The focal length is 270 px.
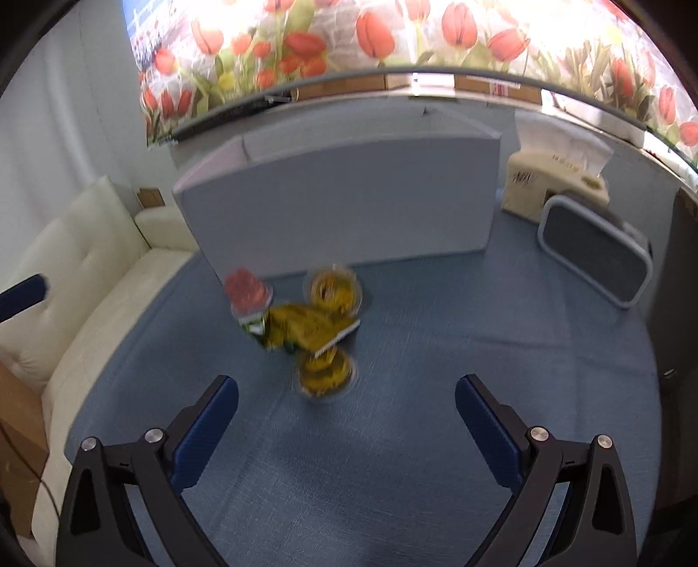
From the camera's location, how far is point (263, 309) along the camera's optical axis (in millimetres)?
238

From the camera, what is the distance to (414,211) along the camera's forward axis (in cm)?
21.4

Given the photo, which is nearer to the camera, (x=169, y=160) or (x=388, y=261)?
(x=388, y=261)

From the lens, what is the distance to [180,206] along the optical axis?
19.8cm

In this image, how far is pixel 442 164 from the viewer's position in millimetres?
181

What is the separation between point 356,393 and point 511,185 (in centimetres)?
29.1

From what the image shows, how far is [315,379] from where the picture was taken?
17.0 cm

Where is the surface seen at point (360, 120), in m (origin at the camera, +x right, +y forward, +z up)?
(0.022, 0.315, 0.254)

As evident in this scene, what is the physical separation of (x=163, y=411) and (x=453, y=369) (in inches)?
9.26

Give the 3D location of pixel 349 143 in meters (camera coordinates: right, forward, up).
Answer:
(0.004, 0.171, 0.115)

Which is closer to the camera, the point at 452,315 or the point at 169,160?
the point at 452,315

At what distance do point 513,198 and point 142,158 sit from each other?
4.072ft

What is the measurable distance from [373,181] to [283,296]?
130 mm

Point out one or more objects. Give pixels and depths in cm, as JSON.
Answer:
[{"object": "white box", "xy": [340, 210], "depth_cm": 21.2}]

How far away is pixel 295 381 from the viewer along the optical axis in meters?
0.185

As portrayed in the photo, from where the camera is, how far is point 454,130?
242mm

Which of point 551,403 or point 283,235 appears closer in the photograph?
point 551,403

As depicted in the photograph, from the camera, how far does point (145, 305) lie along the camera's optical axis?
0.702 metres
